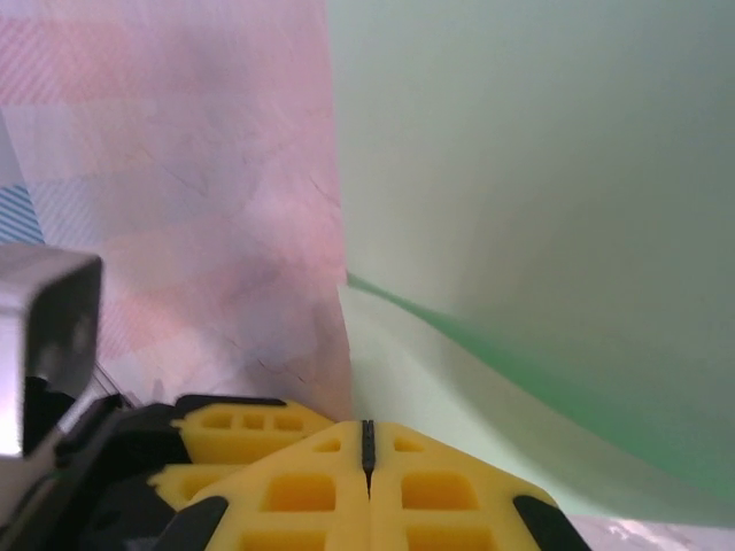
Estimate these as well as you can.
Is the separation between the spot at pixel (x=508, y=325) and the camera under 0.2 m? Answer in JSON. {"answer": true}
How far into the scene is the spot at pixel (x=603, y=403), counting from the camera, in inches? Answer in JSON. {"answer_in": 3}
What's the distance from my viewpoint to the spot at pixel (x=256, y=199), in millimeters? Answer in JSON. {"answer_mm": 155}
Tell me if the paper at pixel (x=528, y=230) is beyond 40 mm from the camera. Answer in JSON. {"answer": true}
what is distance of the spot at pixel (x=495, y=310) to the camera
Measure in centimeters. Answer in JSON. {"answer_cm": 10}
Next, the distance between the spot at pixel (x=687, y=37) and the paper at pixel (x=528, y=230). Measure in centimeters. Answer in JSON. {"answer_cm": 4}
